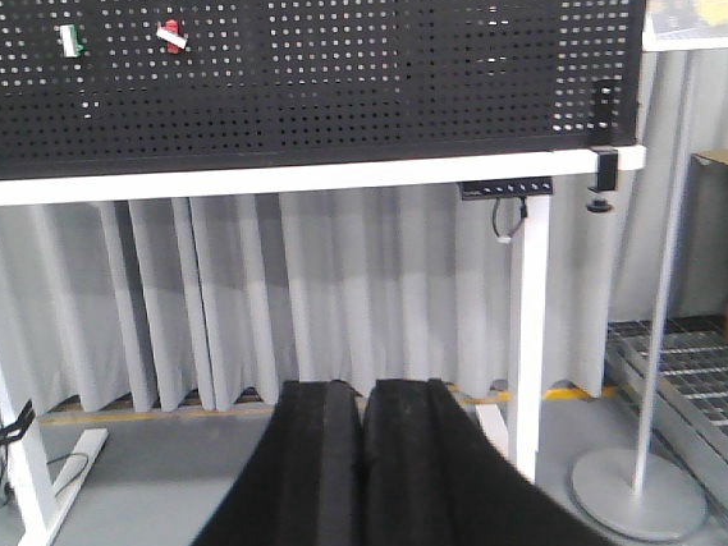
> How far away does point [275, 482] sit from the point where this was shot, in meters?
0.084 meters
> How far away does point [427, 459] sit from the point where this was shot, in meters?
0.090 meters
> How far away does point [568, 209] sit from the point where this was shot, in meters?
1.642 meters
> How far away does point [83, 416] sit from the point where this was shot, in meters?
1.816 meters
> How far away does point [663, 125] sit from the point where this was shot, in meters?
1.695 meters
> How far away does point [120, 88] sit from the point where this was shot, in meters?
0.835 meters
